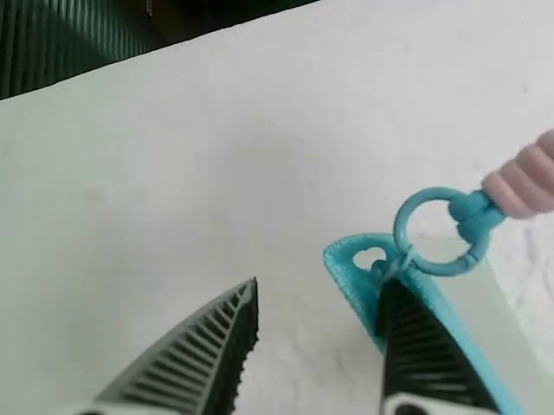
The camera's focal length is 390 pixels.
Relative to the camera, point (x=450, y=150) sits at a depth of 11.5 in.
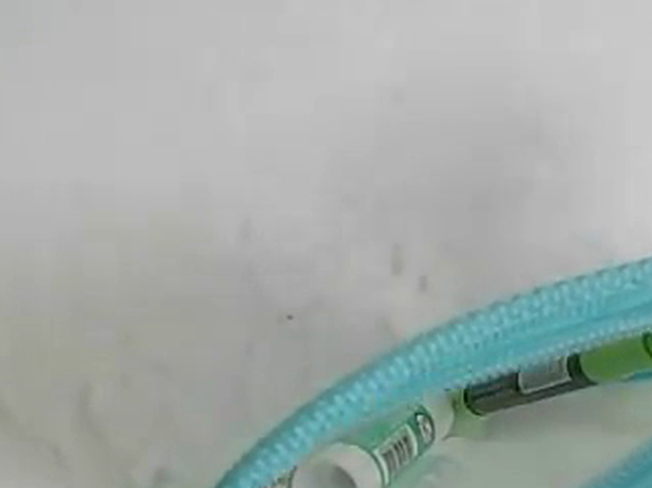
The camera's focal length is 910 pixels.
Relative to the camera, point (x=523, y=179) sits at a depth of 13.5 in.
